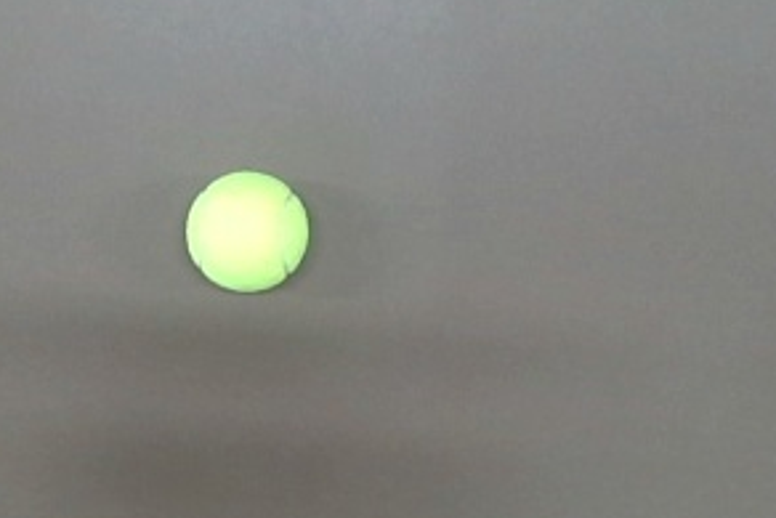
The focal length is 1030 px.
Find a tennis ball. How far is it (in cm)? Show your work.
Pixel: (245, 219)
Edge pixels: (205, 189), (290, 274)
Size in pixels = √((290 − 205)² + (274 − 189)²) = 120 px
Physical size ≈ 6.4 cm
Distance = focal length × physical size ÷ size in pixels = 1030 × 6.4 ÷ 120 = 54.9 cm
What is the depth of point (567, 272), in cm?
59.2
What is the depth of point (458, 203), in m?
0.59
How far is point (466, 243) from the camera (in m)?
0.59
